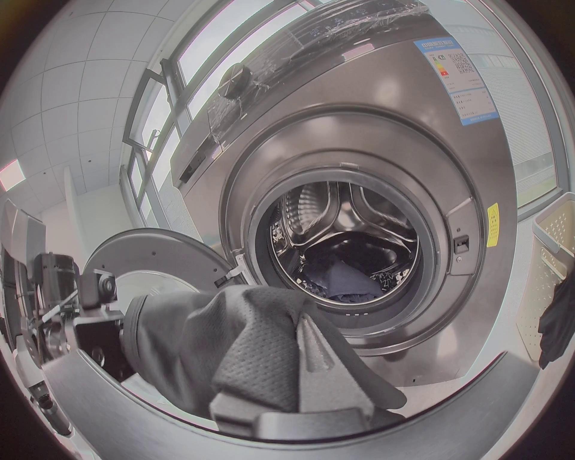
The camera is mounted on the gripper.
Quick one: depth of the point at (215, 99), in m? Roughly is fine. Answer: 0.20 m
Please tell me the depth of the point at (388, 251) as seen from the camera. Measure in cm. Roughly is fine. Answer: 46 cm
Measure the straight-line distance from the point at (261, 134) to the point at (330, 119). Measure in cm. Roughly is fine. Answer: 9 cm
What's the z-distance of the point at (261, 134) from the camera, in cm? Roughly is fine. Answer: 19 cm
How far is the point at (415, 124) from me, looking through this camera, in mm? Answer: 111 mm
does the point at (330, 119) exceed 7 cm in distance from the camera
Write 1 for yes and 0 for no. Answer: 1
